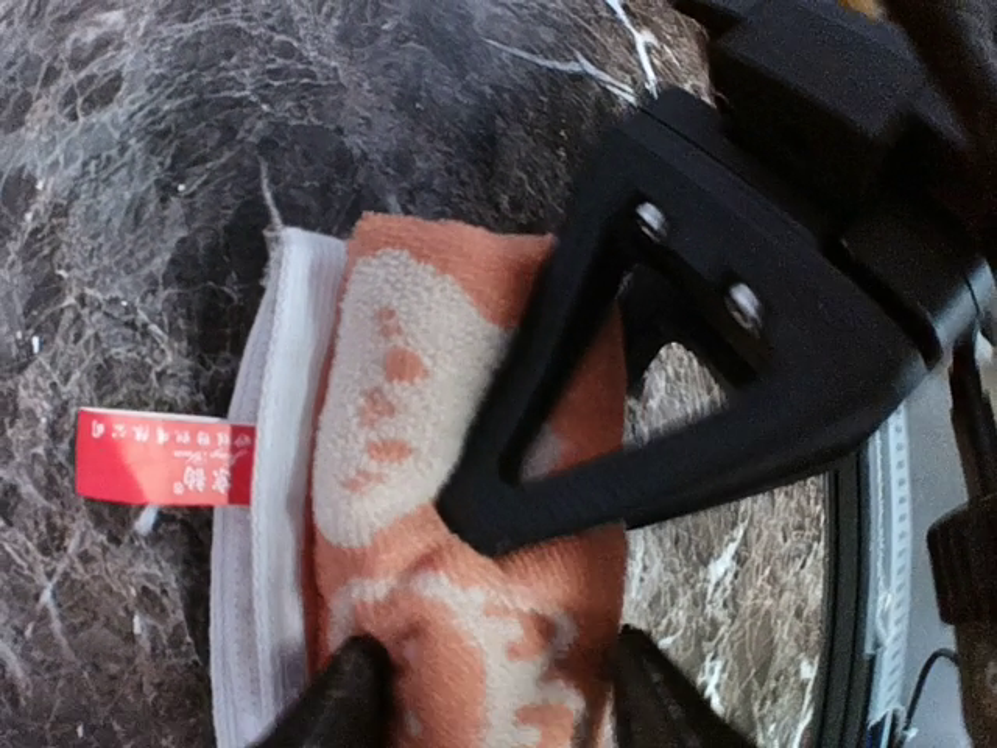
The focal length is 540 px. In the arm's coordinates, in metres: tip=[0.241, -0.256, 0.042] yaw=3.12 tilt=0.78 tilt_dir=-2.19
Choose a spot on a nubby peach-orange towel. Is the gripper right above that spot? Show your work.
Nubby peach-orange towel: pixel (500, 642)
Spot straight below the gripper: (498, 659)
Gap right in the picture ~ -0.009 m
Gap up in the picture ~ 0.009 m
Picture right, in the arm's axes = (cos(yaw), sin(yaw)) = (cos(3.12), sin(3.12)) = (-1.000, 0.022)
Picture up, in the arm's axes = (-sin(yaw), cos(yaw)) = (-0.022, -1.000)
Move = gap right * picture right + gap up * picture up = -0.009 * (-1.000, 0.022) + 0.009 * (-0.022, -1.000) = (0.009, -0.009) m
Goal = tip + move = (0.241, -0.256) + (0.009, -0.009) = (0.250, -0.265) m
Length of the move = sqrt(0.009**2 + (-0.009)**2) = 0.013 m
Lined up (within 0.02 m)? 0.013 < 0.02, so yes
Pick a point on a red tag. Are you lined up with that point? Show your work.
Red tag: pixel (136, 458)
Spot straight below the gripper: (498, 659)
Gap right in the picture ~ -0.066 m
Gap up in the picture ~ 0.037 m
Picture right, in the arm's axes = (cos(yaw), sin(yaw)) = (cos(3.12), sin(3.12)) = (-1.000, 0.022)
Picture up, in the arm's axes = (-sin(yaw), cos(yaw)) = (-0.022, -1.000)
Move = gap right * picture right + gap up * picture up = -0.066 * (-1.000, 0.022) + 0.037 * (-0.022, -1.000) = (0.065, -0.038) m
Goal = tip + move = (0.241, -0.256) + (0.065, -0.038) = (0.306, -0.294) m
Length of the move = sqrt(0.065**2 + (-0.038)**2) = 0.075 m
Lined up (within 0.02 m)? 0.075 >= 0.02, so no
